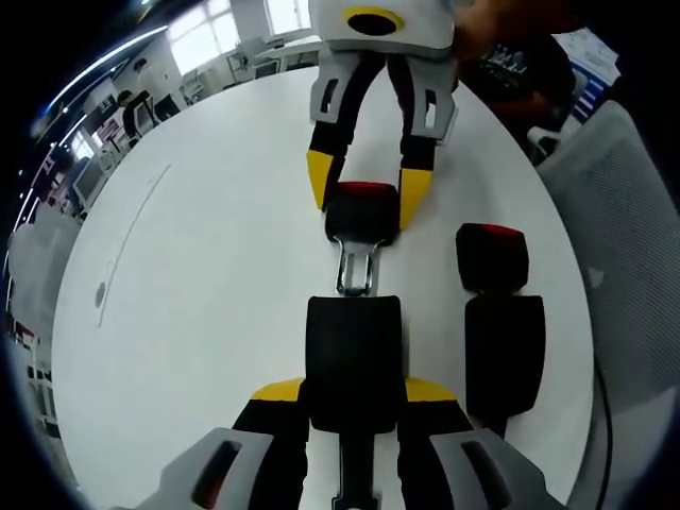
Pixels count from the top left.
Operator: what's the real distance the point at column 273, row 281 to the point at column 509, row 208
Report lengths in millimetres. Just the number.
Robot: 221
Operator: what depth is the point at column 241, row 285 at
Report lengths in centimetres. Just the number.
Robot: 16.1
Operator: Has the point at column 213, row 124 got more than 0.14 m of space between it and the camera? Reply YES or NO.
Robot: YES.
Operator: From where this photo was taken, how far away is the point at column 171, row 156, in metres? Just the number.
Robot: 0.282
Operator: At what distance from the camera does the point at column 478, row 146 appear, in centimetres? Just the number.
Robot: 21.5
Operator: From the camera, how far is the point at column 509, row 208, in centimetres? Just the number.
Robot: 17.3
